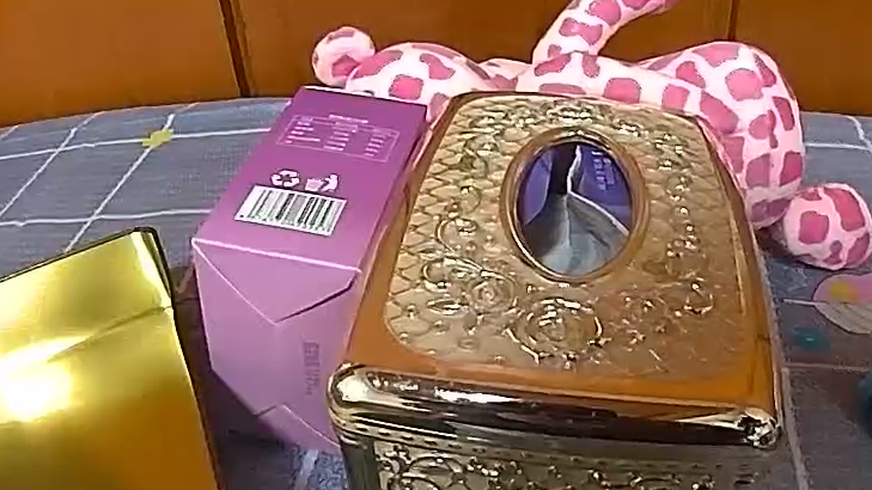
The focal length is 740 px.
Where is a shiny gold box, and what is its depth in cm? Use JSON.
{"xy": [549, 416], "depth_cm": 17.5}
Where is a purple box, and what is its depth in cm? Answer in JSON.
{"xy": [284, 249], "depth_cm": 22.9}
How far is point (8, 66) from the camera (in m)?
0.590
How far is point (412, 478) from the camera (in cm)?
19.6
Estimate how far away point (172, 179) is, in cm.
46.6
